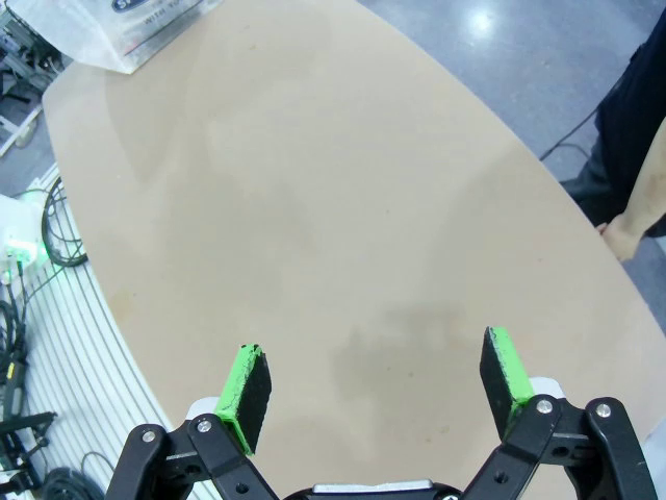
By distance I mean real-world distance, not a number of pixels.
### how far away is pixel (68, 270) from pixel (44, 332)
About 12.9 centimeters

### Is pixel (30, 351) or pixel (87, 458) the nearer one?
Pixel (87, 458)

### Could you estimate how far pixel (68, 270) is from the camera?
About 56.8 centimeters

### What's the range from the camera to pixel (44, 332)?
About 55.0 centimeters

